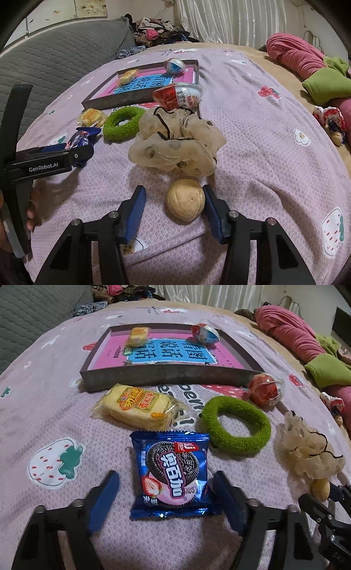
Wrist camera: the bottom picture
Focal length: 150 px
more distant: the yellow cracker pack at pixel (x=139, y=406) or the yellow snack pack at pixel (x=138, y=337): The yellow snack pack.
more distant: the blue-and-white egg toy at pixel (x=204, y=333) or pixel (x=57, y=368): The blue-and-white egg toy at pixel (x=204, y=333).
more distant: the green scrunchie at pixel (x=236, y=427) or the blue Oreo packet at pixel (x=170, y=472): The green scrunchie.
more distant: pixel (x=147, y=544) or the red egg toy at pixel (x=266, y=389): The red egg toy at pixel (x=266, y=389).
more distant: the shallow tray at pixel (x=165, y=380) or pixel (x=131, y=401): The shallow tray at pixel (x=165, y=380).
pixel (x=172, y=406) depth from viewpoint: 15.0 cm.
